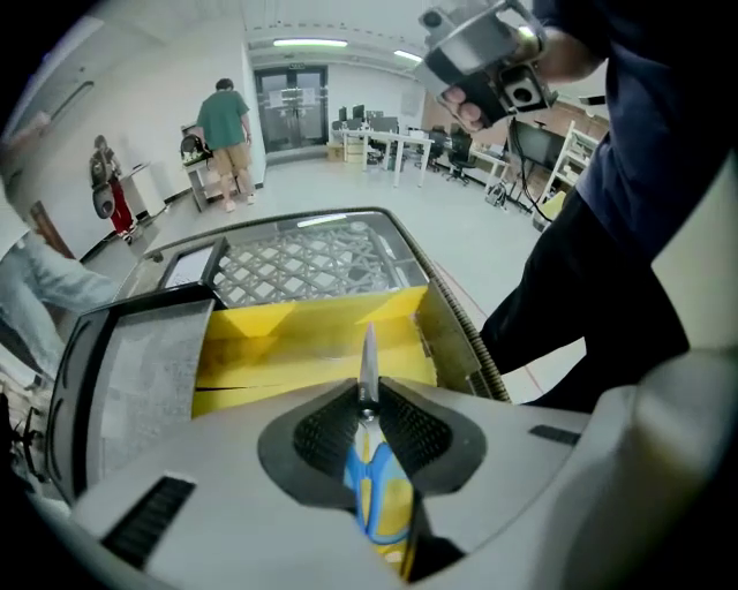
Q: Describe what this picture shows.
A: A gripper holds a pair of blue-handled scissors over a yellow-lined container in an office-like room, with several people standing around and desks in the background.
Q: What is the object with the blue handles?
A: A pair of scissors
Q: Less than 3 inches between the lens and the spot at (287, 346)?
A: No.
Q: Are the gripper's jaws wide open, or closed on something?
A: Closed on something
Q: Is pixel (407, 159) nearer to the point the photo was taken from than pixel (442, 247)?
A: No.
